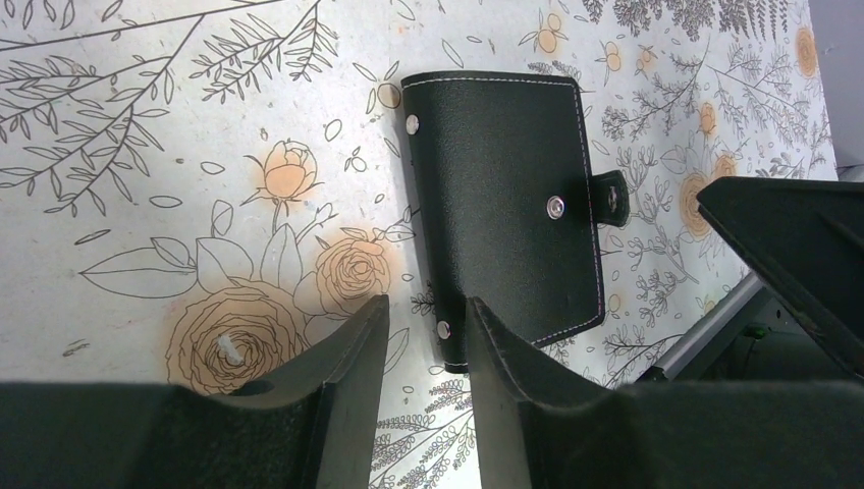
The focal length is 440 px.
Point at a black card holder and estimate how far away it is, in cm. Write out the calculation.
Location: (493, 122)
Edges: (503, 73), (545, 345)
Apparent size = sqrt((545 - 503)**2 + (345 - 73)**2) = 275 px
Real size ~ 10.6 cm
Depth = focal length * real size / apparent size = 440 * 10.6 / 275 = 17.0 cm
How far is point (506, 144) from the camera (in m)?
0.163
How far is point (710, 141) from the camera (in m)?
0.271
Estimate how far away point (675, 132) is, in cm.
25.0
